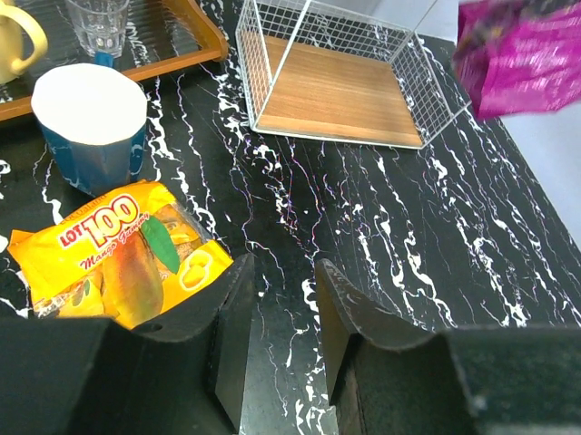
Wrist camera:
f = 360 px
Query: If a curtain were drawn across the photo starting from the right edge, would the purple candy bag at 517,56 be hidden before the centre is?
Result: yes
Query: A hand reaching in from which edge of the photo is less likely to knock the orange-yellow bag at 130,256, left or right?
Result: right
